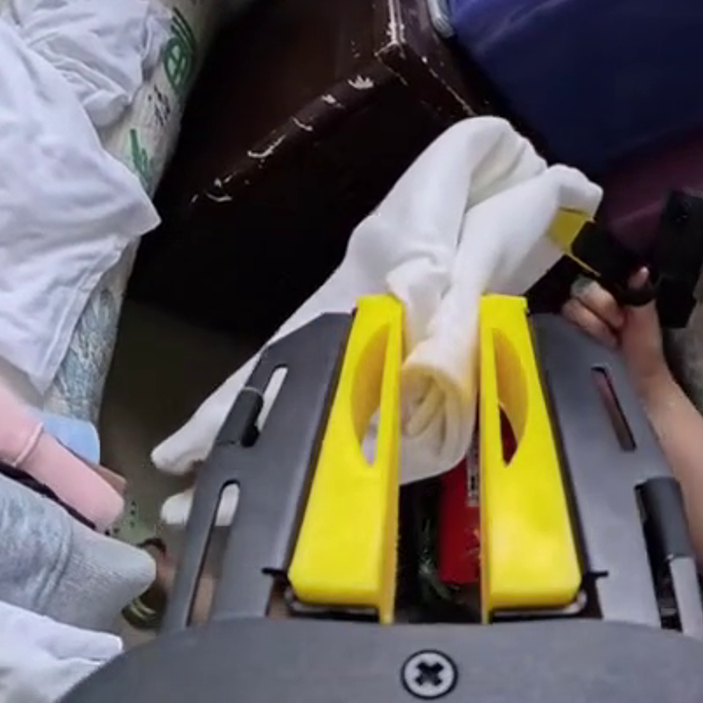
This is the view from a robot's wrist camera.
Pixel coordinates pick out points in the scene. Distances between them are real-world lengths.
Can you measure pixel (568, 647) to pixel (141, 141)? Approximately 108.7 centimeters
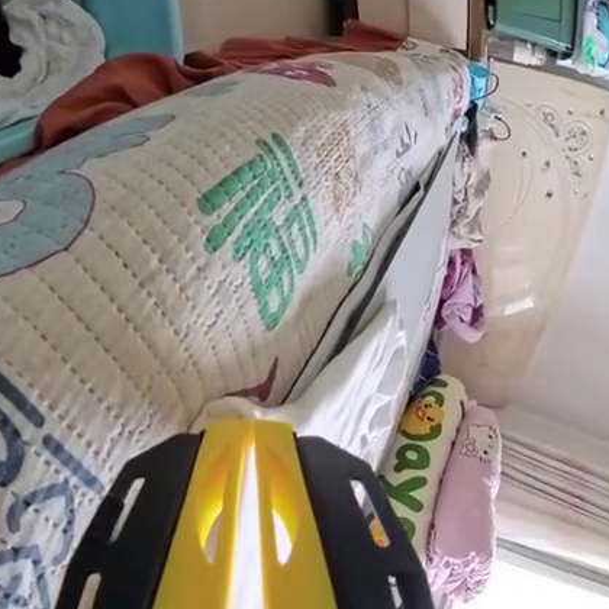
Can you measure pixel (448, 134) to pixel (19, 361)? Approximately 119.0 centimeters
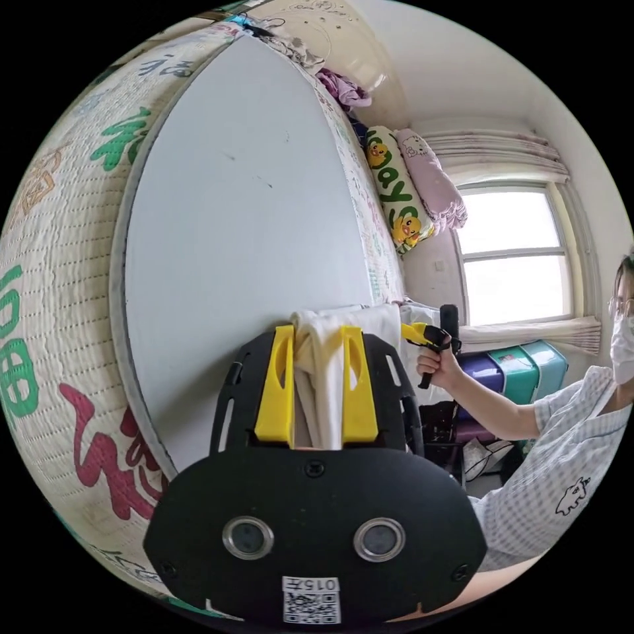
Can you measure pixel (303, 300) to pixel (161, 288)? Approximately 16.1 centimeters
